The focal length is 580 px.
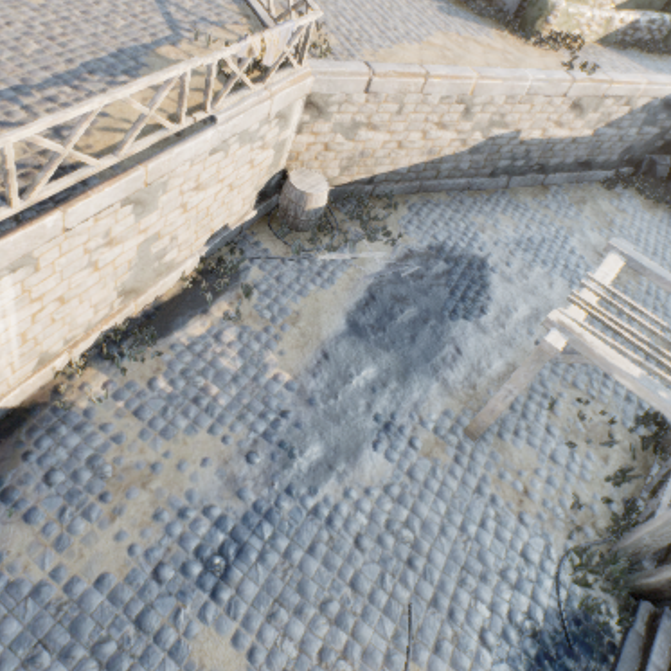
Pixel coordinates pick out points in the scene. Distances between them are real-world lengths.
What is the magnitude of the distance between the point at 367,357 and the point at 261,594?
4496 millimetres

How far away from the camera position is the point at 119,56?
927 cm

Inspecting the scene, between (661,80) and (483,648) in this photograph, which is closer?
(483,648)

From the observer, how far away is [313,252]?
1247 cm

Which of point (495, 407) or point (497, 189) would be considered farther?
point (497, 189)

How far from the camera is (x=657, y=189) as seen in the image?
1836cm

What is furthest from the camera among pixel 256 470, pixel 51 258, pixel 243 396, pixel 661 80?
pixel 661 80

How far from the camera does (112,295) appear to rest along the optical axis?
30.3ft

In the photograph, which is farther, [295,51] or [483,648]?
[295,51]

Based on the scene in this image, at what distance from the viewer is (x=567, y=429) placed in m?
11.5

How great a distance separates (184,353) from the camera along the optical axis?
9.96m

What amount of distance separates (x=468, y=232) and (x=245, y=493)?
8.85 m

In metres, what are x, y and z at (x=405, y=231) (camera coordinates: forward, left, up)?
(13.86, -1.67, 2.59)

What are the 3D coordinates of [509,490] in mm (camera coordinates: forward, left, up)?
(10267, -2835, -2447)

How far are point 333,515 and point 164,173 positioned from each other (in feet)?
18.6

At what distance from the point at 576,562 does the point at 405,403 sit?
135 inches

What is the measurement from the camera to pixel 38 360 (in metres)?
8.49

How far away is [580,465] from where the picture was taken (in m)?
11.0

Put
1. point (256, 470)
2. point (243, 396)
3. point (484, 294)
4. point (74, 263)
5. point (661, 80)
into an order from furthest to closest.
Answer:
point (661, 80)
point (484, 294)
point (243, 396)
point (256, 470)
point (74, 263)

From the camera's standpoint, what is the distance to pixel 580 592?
9.55m

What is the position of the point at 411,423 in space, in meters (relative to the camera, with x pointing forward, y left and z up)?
(10.48, -1.27, -1.44)

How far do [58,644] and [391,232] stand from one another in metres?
9.87

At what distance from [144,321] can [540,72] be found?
11.1 metres
